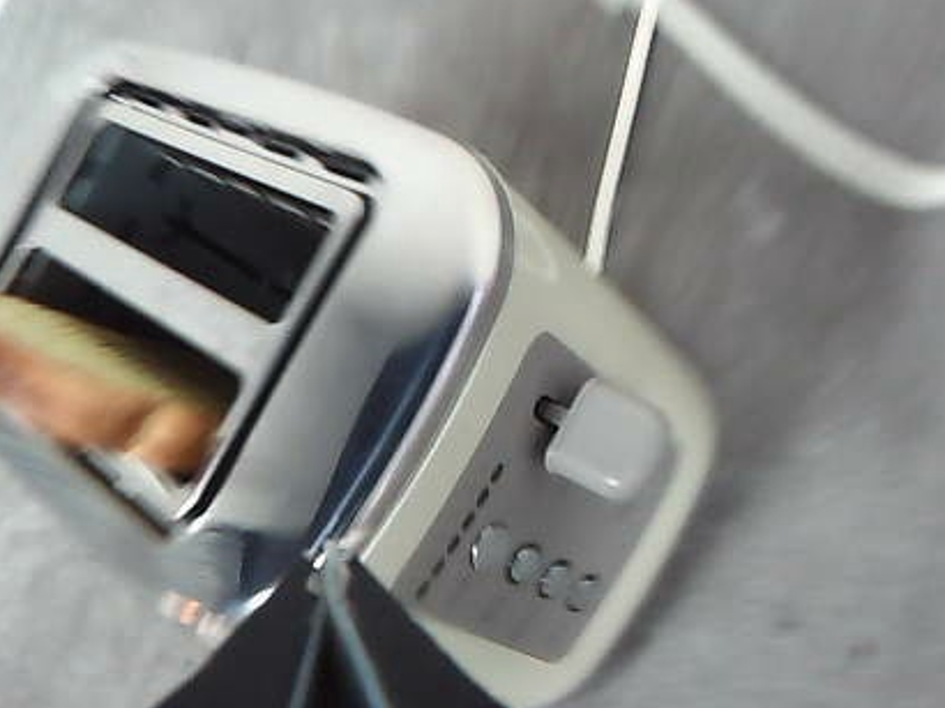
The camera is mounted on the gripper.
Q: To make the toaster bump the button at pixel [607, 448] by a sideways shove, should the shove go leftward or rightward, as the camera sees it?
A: rightward
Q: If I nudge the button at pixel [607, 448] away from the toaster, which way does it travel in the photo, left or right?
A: right
